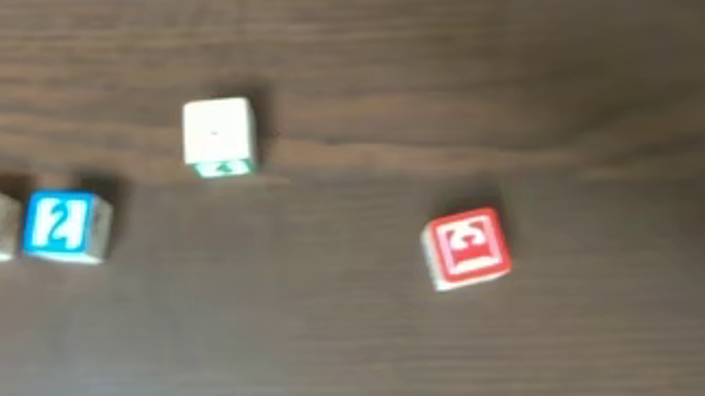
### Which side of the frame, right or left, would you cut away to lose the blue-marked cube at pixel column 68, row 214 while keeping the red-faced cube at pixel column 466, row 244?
left

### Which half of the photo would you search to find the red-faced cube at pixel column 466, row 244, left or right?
right

